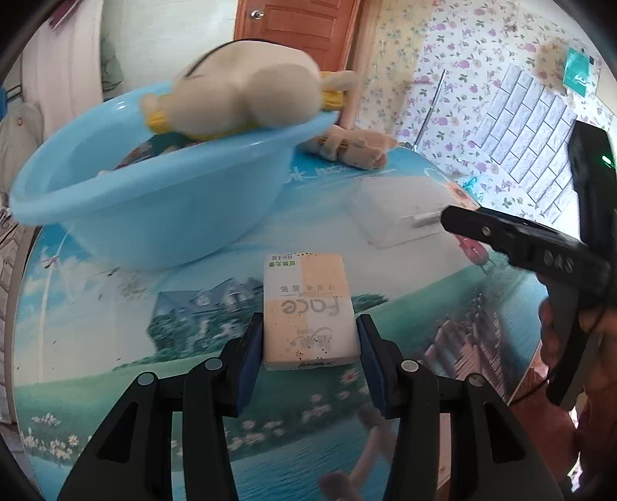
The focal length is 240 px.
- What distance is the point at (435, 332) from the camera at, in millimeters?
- 145 millimeters
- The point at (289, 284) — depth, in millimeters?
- 120 millimeters
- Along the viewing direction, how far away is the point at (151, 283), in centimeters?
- 13.6 centimeters
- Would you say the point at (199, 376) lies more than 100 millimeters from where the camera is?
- No
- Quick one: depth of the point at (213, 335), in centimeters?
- 12.4 centimeters
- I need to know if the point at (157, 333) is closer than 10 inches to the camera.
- Yes
